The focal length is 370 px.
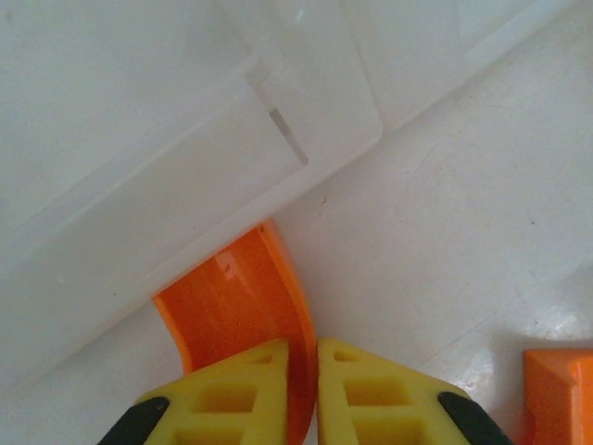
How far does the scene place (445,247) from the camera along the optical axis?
9.6 centimetres

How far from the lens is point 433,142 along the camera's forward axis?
95 mm

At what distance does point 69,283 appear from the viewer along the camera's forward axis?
0.063m

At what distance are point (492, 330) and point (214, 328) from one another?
0.074m

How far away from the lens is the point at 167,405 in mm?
61

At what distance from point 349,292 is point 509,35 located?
2.64 inches

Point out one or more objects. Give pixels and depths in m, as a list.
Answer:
- curved red-orange brick (236,311): 0.095 m

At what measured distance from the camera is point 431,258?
0.317 ft

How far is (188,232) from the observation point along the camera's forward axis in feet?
0.214

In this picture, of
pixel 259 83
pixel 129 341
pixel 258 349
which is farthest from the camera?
pixel 129 341

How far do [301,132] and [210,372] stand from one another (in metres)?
0.050

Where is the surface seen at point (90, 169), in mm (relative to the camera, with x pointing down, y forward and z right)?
(-15, 102, -59)

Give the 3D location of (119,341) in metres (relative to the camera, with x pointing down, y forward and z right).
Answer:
(0.035, 0.105, -0.051)

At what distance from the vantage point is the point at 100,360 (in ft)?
0.347

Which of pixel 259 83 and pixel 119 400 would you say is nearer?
pixel 259 83

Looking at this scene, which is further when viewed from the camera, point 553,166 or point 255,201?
point 553,166

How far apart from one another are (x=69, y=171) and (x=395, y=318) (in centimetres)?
10.0

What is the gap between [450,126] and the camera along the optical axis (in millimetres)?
95
